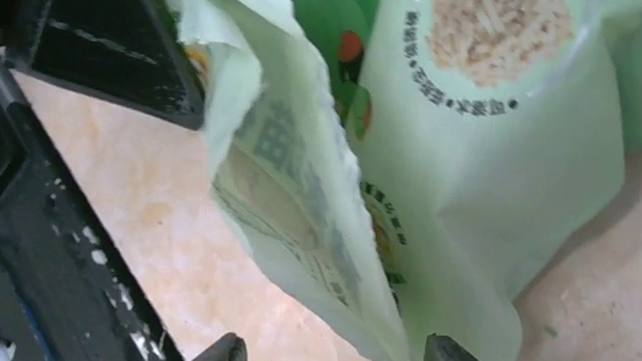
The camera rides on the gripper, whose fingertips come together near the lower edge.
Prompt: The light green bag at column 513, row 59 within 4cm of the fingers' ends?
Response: no

